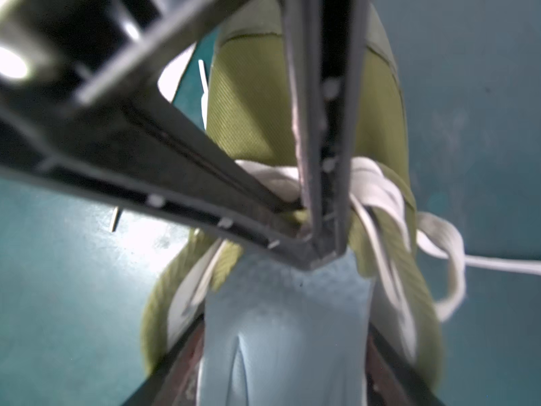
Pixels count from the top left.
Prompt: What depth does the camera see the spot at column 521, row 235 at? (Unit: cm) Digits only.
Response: 15.4

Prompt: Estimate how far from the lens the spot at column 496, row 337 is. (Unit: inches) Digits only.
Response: 6.2

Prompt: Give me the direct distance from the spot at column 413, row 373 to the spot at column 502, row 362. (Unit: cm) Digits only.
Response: 16.4

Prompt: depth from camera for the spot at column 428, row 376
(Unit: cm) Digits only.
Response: 6.2

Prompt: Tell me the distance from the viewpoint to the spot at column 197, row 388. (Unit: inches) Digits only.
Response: 3.1

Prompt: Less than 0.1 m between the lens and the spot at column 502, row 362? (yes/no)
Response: no

